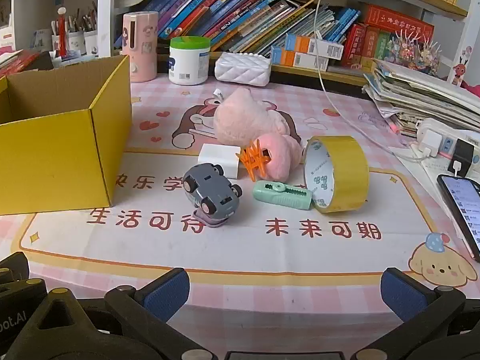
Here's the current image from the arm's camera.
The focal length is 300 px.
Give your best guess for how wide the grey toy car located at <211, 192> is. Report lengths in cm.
~4.3 centimeters
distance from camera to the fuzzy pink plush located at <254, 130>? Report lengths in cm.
~38.5 centimeters
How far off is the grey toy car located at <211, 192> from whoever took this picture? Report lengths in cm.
~28.0 centimeters
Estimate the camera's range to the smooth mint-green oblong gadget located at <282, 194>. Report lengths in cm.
~33.6 centimeters
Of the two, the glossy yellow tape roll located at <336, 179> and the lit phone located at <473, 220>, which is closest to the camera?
the glossy yellow tape roll
